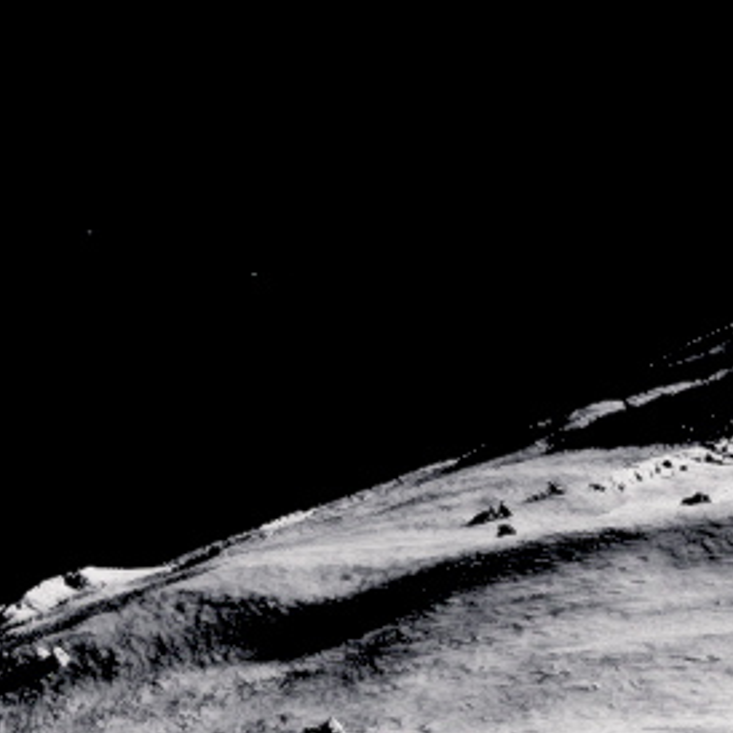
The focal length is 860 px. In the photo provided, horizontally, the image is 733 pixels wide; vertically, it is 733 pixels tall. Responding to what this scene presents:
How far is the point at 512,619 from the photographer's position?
68.3 m

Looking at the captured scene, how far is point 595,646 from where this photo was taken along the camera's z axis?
52.5 metres

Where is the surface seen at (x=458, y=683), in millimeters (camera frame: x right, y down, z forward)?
(5715, 19922, 51137)

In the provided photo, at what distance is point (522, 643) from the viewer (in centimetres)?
5936

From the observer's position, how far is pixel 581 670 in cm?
4618

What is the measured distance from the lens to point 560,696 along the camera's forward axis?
4197 centimetres

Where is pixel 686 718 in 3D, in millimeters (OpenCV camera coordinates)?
(12401, 13994, 33076)

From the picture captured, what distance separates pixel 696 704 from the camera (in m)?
35.2

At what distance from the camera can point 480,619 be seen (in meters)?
72.0

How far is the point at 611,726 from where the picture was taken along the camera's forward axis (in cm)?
3512

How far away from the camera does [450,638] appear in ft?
226

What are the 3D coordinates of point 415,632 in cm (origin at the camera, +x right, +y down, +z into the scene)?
(450, 2487, 7614)
